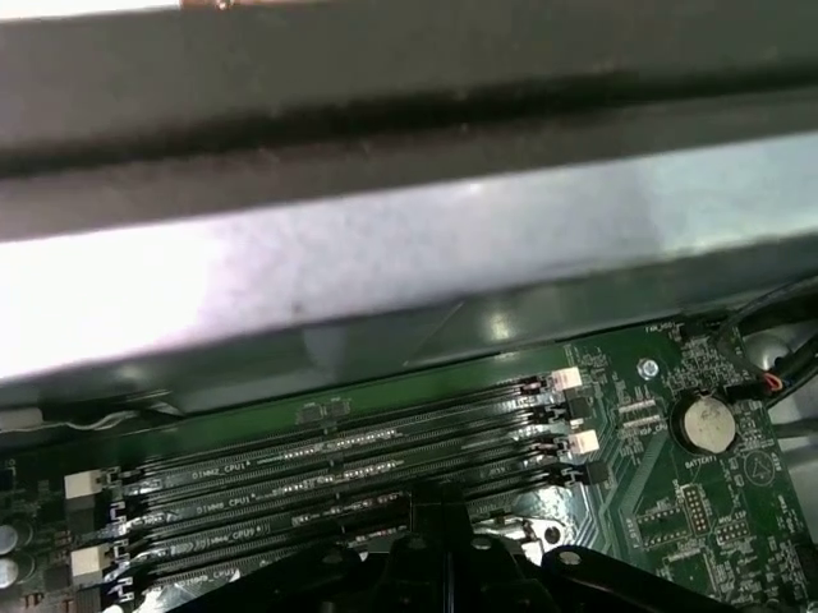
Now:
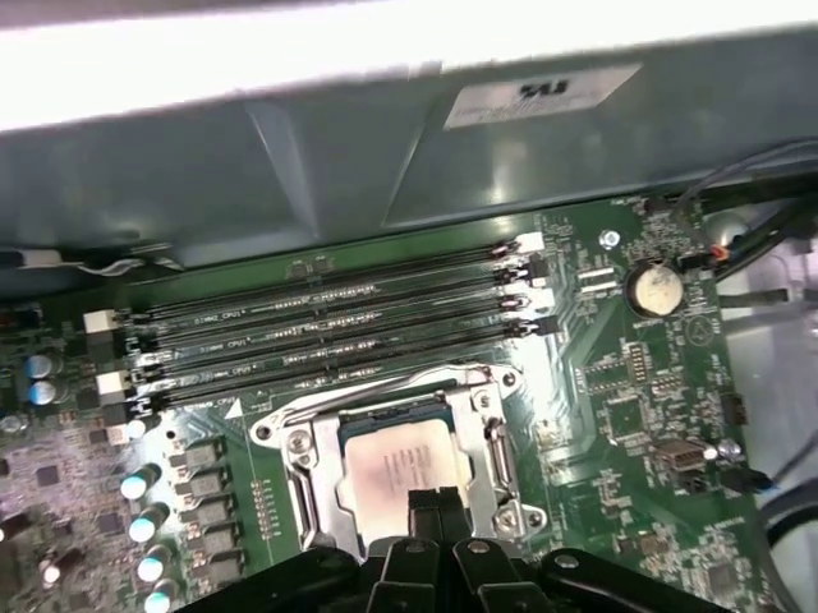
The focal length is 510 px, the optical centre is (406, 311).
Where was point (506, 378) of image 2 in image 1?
[549, 533]
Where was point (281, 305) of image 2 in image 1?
[291, 455]
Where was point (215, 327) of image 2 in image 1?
[215, 484]
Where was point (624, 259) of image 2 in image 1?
[665, 390]
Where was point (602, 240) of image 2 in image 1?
[641, 370]
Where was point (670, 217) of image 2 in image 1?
[709, 343]
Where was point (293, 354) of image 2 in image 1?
[304, 513]
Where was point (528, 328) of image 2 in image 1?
[572, 476]
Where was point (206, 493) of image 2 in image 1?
out of view
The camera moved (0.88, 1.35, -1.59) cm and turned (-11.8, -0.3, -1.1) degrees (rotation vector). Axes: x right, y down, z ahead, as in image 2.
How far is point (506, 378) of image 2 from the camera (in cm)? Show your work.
Match in image 1: (549, 533)
Lens distortion: small
Corrected for the turn = (549, 533) rotated by (11.8, 0.3, 1.1) degrees = (540, 420)
Shift in y = 420 - 378 = 42 px
Pixels from centre = 420 - 311 = 109 px
Depth = (focal length * move down - pixels from centre * move ahead) / shift = (510 * 1.35 - 109 * (-1.59)) / 42 = (688.5 - (-173.31)) / 42 = 861.81 / 42 = 20.5 cm
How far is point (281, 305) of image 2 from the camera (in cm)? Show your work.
Match in image 1: (291, 455)
Lens distortion: small
Corrected for the turn = (291, 455) rotated by (11.8, 0.3, 1.1) degrees = (296, 344)
Shift in y = 344 - 305 = 39 px
Pixels from centre = 344 - 311 = 33 px
Depth = (focal length * move down - pixels from centre * move ahead) / shift = (510 * 1.35 - 33 * (-1.59)) / 39 = (688.5 - (-52.47)) / 39 = 740.97 / 39 = 19.0 cm
